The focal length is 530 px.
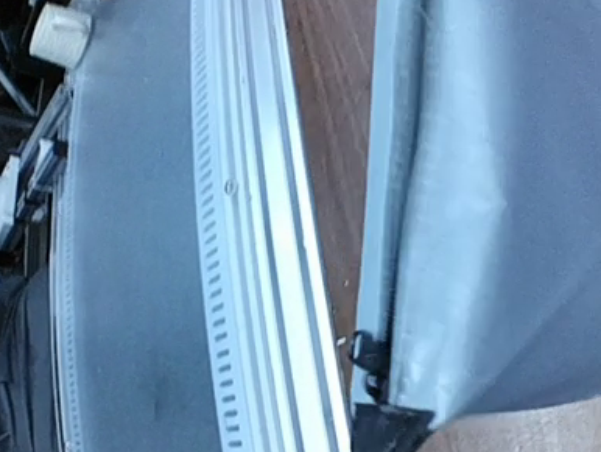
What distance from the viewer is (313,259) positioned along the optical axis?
0.324 m

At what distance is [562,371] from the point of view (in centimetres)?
9.8

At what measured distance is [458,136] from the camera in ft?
0.297

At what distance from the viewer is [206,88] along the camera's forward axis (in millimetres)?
460

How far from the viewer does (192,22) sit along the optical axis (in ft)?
1.674

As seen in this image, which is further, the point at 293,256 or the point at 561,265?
the point at 293,256

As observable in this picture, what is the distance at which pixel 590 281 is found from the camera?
9.6 cm

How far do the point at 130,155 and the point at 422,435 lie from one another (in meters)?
0.540

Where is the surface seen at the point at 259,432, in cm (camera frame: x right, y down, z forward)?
(-2.9, 13.6, 33.3)

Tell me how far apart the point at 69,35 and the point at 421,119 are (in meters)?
0.876

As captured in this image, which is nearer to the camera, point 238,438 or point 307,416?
point 307,416

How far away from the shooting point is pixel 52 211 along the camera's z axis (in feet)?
2.692

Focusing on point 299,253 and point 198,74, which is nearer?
point 299,253

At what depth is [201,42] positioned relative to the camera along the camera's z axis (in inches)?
19.14

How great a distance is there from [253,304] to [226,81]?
0.630 ft

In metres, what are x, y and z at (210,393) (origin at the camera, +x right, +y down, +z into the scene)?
(-0.069, 0.125, 0.383)

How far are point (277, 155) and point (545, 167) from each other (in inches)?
11.17

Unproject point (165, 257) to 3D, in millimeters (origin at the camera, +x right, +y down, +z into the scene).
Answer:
(-121, 28, 463)

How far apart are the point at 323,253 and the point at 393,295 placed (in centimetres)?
22.4

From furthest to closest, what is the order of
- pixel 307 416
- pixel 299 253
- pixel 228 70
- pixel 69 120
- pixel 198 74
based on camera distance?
pixel 69 120, pixel 198 74, pixel 228 70, pixel 299 253, pixel 307 416

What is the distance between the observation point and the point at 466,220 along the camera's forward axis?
0.287 ft

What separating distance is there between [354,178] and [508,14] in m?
0.215

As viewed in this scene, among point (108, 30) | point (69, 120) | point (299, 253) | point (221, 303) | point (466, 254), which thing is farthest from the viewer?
point (69, 120)
